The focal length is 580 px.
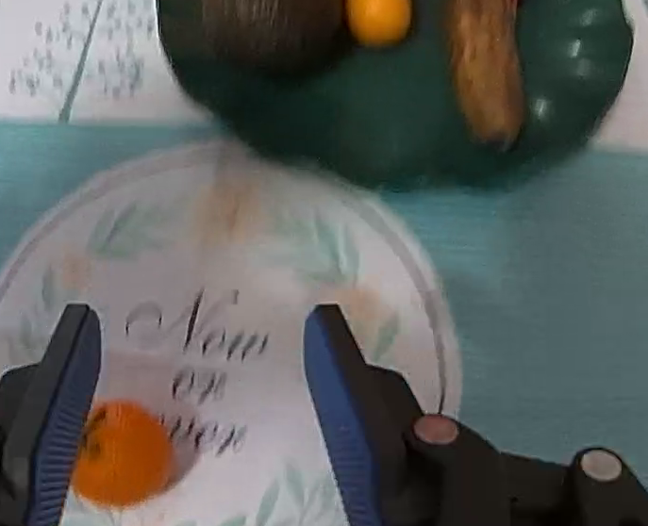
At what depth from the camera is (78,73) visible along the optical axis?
27.6 cm

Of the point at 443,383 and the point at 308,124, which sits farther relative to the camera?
the point at 308,124

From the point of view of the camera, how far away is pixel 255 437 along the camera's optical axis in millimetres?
210

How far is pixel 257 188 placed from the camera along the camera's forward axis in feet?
0.810

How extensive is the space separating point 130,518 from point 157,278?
0.100 m

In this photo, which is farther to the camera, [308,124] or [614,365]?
[308,124]

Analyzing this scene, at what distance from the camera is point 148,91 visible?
10.57 inches

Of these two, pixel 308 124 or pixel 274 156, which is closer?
pixel 274 156

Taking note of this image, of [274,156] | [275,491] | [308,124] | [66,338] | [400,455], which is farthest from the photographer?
[308,124]

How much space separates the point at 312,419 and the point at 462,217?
10.1 centimetres

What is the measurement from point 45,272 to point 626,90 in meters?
0.294

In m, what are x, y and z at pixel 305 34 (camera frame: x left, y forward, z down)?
(0.006, 0.227, -0.095)

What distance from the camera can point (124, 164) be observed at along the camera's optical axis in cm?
25.4

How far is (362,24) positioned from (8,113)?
193mm

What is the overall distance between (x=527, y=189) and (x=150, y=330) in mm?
170

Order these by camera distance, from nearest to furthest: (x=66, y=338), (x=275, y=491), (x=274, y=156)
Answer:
(x=66, y=338) → (x=275, y=491) → (x=274, y=156)

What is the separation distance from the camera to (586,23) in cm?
24.8

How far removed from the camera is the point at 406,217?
0.239 m

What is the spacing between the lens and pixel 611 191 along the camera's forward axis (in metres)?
0.238

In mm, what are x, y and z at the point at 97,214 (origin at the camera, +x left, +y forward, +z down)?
(102, 245, -21)

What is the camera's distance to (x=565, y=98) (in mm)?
232

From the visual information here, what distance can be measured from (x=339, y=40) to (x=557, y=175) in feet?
0.400

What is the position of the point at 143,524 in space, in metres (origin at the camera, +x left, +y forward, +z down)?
(0.063, 0.198, 0.103)
